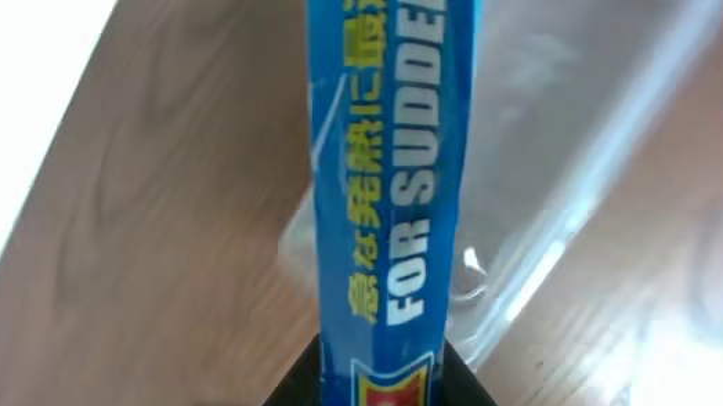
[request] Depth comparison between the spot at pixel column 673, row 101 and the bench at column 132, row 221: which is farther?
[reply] The more distant is the bench at column 132, row 221.
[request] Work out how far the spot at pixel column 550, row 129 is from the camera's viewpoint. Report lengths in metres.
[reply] That's 0.315 m.
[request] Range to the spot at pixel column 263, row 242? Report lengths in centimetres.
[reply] Looks like 38.2 cm.
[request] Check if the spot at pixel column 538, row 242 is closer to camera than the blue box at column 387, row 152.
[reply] No
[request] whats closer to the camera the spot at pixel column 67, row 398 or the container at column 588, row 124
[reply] The container at column 588, row 124, it seems.
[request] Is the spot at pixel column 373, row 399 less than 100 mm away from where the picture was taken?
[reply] Yes
